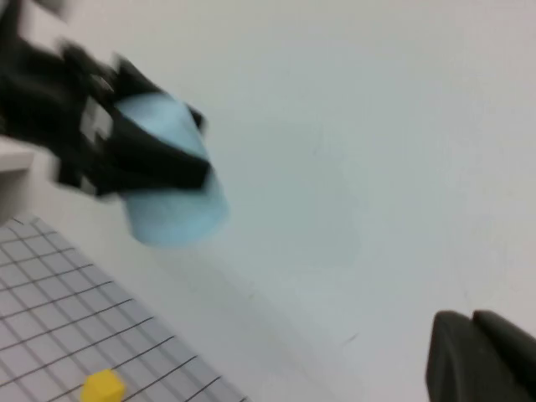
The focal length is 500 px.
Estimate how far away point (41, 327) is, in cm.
62.8
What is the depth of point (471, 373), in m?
0.086
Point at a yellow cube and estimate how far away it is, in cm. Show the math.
Location: (103, 387)
Edges: (84, 385), (124, 385)
Apparent size = 124 - 84 = 40 px
Actual size ≈ 4.3 cm
Distance from the camera = focal length * actual size / apparent size = 500 * 4.3 / 40 = 53.8 cm
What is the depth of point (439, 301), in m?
0.529
